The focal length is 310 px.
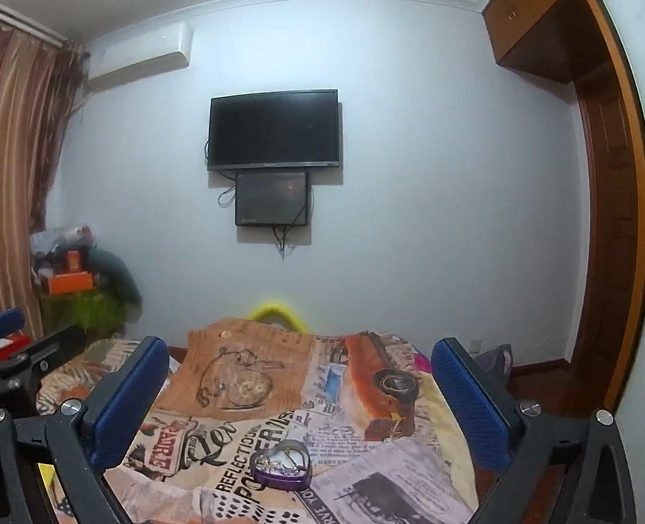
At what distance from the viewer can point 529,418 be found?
0.230ft

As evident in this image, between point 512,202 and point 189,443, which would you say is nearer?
point 189,443

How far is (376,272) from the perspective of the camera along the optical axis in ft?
5.534

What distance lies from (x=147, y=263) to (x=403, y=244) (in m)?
1.536

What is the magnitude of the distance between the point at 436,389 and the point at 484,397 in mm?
844

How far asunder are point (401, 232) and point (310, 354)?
92.3 cm

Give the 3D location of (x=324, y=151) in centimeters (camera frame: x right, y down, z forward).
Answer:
(1.5, -57.4, 155.0)

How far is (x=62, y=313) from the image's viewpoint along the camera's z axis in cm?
130.5

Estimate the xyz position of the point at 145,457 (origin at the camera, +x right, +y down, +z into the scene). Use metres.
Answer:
(-0.299, 0.347, 0.400)

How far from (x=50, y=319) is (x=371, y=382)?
1814mm

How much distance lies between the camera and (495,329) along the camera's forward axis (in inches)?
67.35

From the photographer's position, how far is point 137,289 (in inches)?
66.59

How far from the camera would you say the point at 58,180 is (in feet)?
5.466

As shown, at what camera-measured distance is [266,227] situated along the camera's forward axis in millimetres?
1680

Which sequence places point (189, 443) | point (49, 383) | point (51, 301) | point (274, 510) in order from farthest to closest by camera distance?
point (51, 301) > point (49, 383) > point (189, 443) > point (274, 510)

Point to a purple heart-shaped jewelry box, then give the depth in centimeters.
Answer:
[282, 464], 42.1 centimeters

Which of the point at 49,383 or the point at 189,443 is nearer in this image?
the point at 189,443

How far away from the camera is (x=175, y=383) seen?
0.794 metres
